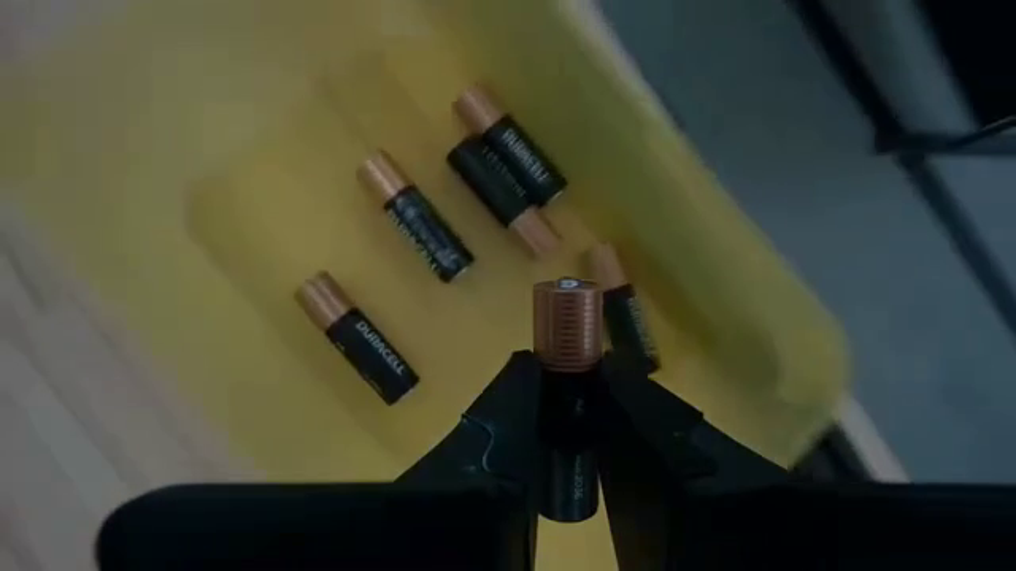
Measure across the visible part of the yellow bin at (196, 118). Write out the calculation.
True size ≈ 21.9 cm
Edges: (50, 240), (764, 240)
Apparent size = 764 - 50 = 714 px
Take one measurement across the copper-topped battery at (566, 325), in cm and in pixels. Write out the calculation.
True size ≈ 1.3 cm
Edges: (534, 325), (600, 325)
Apparent size = 600 - 534 = 66 px
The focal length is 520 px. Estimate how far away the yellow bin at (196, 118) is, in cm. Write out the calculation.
Depth = focal length * true size / apparent size = 520 * 21.9 / 714 = 15.9 cm
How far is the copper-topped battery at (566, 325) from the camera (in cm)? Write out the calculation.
Depth = focal length * true size / apparent size = 520 * 1.3 / 66 = 10.2 cm
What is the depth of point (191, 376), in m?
0.169
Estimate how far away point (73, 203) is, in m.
0.168
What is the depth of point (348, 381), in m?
0.176
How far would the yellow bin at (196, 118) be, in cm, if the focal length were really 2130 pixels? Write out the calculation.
Depth = focal length * true size / apparent size = 2130 * 21.9 / 714 = 65.3 cm
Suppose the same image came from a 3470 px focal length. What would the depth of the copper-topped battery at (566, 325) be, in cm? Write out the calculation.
Depth = focal length * true size / apparent size = 3470 * 1.3 / 66 = 68.3 cm
